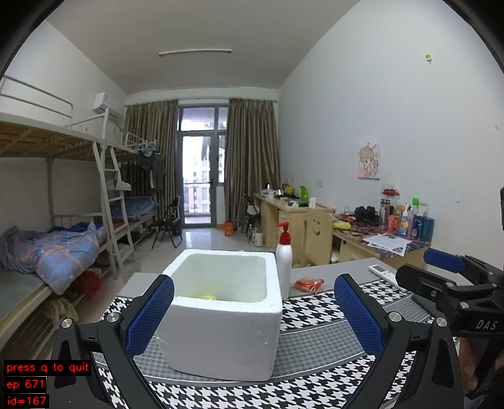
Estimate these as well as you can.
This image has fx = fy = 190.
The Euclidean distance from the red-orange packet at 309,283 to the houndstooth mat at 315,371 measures 0.28 m.
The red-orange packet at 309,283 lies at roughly 0.51 m from the camera.
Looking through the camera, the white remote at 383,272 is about 0.55 m away.
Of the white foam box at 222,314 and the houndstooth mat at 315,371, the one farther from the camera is the houndstooth mat.
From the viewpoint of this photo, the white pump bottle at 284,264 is 0.45 m away.
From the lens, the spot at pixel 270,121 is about 3.82 m away.
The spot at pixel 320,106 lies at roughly 2.16 m from the camera.
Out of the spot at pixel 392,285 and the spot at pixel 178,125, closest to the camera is the spot at pixel 392,285.
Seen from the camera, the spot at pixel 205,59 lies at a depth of 2.43 m.
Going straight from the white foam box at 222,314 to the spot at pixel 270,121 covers 4.27 m.
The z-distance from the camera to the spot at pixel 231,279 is 0.37 m.
